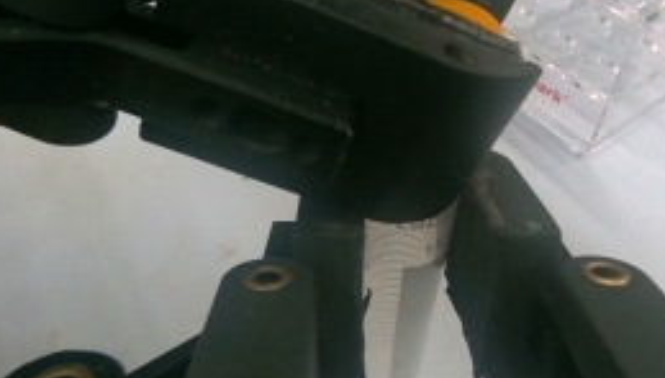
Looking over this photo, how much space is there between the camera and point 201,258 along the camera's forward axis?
0.712 ft

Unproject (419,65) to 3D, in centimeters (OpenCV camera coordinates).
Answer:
(0.8, -1.2, 5.3)

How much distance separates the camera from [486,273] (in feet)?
0.259

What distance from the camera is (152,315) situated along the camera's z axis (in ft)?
0.666

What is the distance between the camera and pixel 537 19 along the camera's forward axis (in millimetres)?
231

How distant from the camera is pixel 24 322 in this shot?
20.4cm

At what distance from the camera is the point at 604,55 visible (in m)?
0.207

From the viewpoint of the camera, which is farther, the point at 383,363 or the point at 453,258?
the point at 383,363

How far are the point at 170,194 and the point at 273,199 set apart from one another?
44mm

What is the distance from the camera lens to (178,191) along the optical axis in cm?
23.9

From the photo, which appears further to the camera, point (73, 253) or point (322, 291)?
point (73, 253)

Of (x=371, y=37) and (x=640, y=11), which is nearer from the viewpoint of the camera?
(x=371, y=37)

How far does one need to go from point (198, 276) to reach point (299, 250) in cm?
14.3

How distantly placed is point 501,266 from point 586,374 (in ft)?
0.059

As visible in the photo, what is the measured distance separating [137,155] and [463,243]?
0.198 meters

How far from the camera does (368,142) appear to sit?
0.059 meters

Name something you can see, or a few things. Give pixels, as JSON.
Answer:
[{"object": "clear tube", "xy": [401, 315]}]

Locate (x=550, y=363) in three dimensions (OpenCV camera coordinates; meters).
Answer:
(0.031, 0.025, 0.076)
